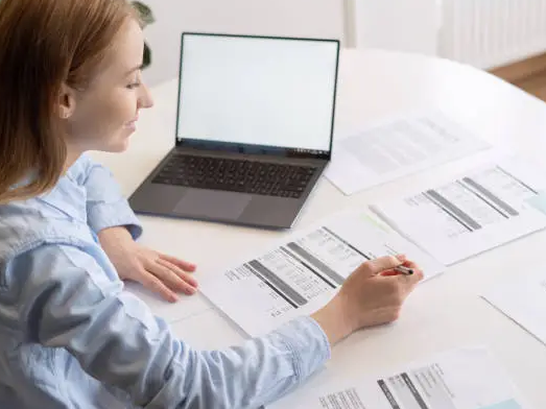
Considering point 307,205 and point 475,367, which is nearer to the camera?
point 475,367

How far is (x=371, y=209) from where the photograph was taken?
4.26ft

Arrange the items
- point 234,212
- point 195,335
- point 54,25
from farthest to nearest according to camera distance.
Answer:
1. point 234,212
2. point 195,335
3. point 54,25

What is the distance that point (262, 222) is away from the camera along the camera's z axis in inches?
50.3

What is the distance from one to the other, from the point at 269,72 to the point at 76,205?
1.89 ft

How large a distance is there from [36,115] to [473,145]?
833 millimetres

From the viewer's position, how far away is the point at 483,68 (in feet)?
9.80

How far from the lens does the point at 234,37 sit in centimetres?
148

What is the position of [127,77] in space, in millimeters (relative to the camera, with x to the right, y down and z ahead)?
(-180, -157, 963)

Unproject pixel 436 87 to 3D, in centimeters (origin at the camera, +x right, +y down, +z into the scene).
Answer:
(35, -25, 164)

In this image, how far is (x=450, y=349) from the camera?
3.26 feet

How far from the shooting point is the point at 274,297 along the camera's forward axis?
1.12 meters

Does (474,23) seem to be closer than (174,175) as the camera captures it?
No

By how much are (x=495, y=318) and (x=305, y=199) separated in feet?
1.35

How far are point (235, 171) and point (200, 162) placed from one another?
0.26ft

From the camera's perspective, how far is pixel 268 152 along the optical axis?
1.45 meters

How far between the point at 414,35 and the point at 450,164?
1521 mm

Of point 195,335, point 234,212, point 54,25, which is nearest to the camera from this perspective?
point 54,25

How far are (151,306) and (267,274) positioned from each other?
0.18 meters

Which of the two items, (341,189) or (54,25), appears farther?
(341,189)

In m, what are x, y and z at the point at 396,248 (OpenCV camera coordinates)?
(0.19, 0.07, 1.19)

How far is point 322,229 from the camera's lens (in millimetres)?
1258

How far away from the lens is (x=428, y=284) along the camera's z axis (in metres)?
1.12
